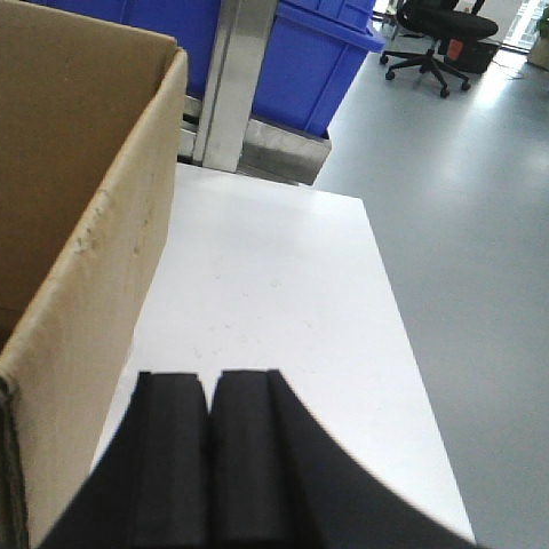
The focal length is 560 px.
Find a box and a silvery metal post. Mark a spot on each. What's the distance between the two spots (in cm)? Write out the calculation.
Box: pixel (315, 54), depth ≈ 68.3 cm
Silvery metal post: pixel (244, 23), depth ≈ 64.3 cm
Difference in the image plane ≈ 9.1 cm
Depth difference = 68.3 − 64.3 = 4.0 cm
Straight-line distance = √(difference in the image plane² + depth difference²) = √(9.1² + 4.0²) = 9.9 cm
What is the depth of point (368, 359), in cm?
53.7
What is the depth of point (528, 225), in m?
2.437
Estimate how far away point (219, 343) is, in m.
0.524
